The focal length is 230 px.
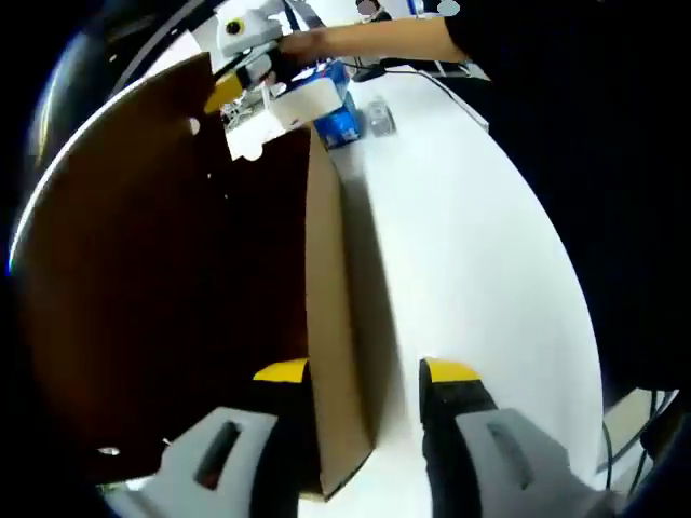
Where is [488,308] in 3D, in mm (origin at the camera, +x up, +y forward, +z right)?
(-38, 164, 104)

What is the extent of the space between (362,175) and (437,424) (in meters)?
0.271

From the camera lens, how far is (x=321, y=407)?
0.312 feet

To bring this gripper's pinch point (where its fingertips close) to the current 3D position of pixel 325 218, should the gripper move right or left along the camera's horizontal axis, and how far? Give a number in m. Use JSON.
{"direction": "left", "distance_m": 0.026}

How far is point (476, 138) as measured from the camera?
0.841 feet

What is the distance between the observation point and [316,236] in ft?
0.495

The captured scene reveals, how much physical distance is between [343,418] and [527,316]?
0.525ft

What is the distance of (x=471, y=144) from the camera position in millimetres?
253

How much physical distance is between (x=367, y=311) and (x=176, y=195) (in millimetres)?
222

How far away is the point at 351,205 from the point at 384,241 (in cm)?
6.6

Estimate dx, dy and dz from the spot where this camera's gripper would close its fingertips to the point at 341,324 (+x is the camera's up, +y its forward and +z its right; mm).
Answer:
(6, 33, -12)

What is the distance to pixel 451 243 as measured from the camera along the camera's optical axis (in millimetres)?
199

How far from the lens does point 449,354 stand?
0.157 meters

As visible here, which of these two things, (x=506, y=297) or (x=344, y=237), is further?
(x=344, y=237)

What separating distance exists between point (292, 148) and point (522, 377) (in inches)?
12.00

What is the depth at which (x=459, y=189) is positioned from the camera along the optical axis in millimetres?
224

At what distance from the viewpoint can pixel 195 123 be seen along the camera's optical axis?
0.164 meters

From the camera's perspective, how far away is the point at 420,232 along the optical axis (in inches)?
8.41

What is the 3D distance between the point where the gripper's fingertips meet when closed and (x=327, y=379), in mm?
25

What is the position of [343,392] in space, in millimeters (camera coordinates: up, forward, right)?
(-82, 127, -11)

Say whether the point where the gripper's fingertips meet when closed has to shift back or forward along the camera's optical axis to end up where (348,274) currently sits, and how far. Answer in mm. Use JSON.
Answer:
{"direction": "forward", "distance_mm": 84}

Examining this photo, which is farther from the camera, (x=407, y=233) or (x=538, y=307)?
(x=407, y=233)

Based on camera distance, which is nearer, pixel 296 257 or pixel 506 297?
pixel 506 297

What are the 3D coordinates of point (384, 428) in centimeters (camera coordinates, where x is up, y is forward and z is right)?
(-13.1, 14.2, 1.8)

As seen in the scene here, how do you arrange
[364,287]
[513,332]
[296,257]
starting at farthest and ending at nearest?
[296,257]
[364,287]
[513,332]

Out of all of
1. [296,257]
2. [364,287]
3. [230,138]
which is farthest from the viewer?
[230,138]

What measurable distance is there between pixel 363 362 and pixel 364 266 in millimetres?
88
